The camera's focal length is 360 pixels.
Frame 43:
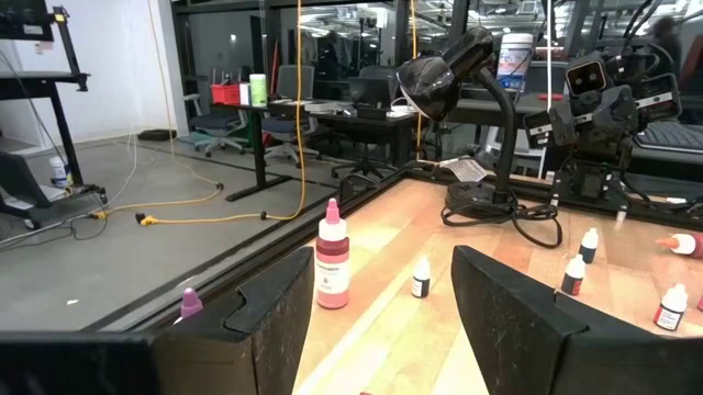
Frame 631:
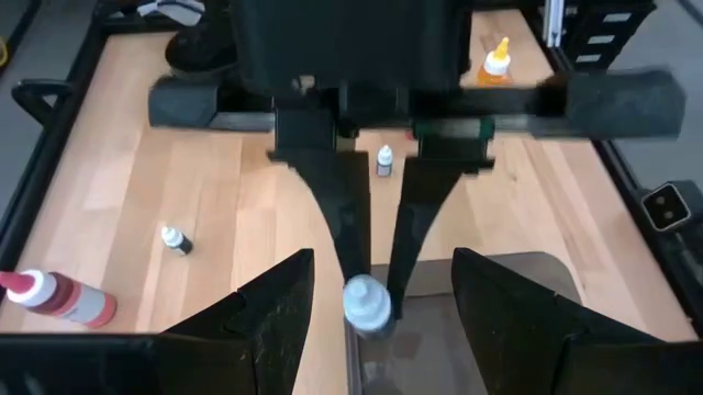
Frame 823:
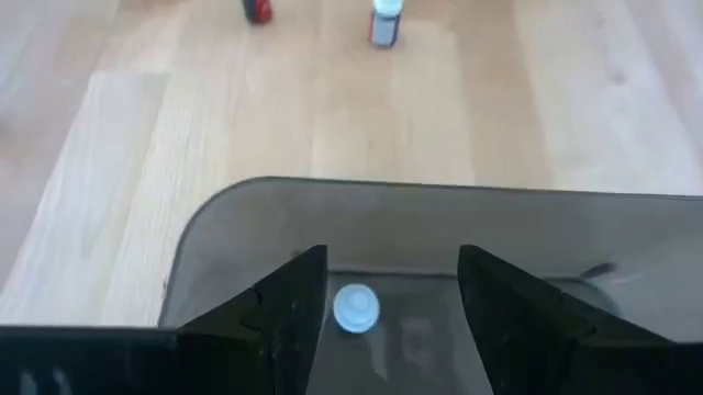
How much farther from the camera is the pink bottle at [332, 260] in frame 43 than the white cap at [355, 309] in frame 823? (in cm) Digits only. 22.7
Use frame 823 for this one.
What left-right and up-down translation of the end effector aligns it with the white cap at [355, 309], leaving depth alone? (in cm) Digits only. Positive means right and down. [-1.0, 2.8]
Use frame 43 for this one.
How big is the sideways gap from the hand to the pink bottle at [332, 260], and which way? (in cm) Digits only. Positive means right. -3.4
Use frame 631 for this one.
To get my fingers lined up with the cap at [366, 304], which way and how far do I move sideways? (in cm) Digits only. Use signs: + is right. -0.6
